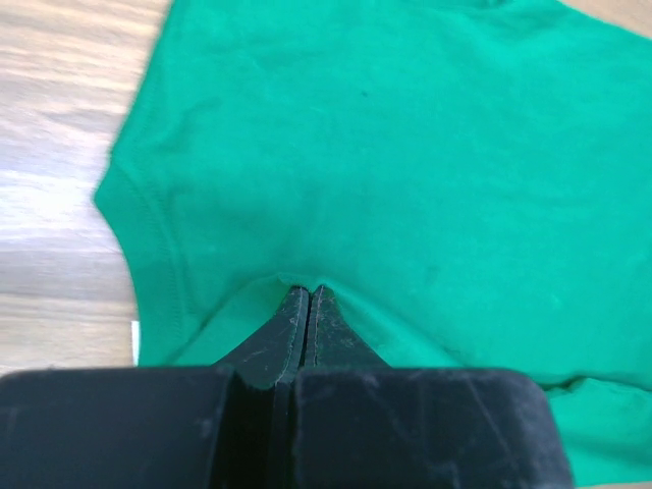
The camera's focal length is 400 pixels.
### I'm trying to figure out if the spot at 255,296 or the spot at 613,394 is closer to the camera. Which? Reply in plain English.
The nearer one is the spot at 255,296.

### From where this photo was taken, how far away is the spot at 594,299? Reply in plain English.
I'd estimate 12.5 inches.

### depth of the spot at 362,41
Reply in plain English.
I'd say 9.2 inches.

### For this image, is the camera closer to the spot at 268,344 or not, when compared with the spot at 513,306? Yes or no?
yes

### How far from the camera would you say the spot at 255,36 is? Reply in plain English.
Around 8.3 inches.

